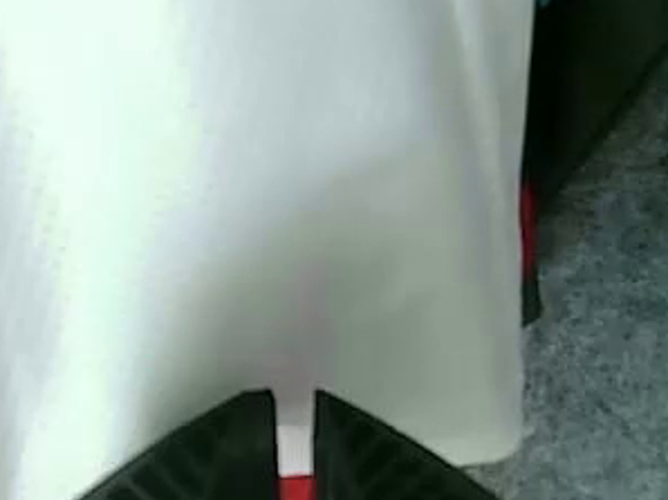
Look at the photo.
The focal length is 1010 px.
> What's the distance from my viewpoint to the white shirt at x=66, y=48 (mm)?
89 millimetres
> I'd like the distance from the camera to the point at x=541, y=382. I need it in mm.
174 millimetres
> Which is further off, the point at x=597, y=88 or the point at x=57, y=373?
the point at x=597, y=88
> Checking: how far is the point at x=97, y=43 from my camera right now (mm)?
89 millimetres
